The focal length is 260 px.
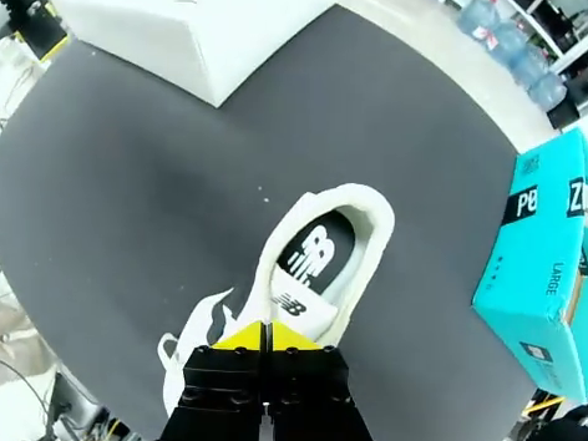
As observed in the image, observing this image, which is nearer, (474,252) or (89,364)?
(89,364)

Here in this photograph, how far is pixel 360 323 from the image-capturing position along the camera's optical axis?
0.266m

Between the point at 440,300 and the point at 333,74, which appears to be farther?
the point at 333,74

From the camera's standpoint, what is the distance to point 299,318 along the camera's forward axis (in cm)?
16.3

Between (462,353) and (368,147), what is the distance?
0.304m

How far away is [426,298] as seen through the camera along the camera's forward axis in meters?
0.279

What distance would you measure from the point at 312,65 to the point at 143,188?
0.264m

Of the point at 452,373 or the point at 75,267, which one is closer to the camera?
the point at 75,267

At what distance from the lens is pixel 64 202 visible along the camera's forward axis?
24.7cm

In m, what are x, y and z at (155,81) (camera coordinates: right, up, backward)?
(-0.182, 0.190, -0.284)

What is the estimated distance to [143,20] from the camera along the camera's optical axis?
0.161 meters

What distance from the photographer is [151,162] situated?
26.7 cm

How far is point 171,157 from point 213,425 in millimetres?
279

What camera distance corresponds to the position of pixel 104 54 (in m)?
0.284

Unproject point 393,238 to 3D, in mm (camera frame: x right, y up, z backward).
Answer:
(112, -20, -284)

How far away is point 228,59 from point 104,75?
0.762 feet

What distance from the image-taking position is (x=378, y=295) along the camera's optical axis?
27.3 cm

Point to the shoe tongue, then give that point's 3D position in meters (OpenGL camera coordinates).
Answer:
(294, 305), at (0.001, -0.055, -0.165)

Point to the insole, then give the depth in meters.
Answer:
(319,252), 0.236 meters
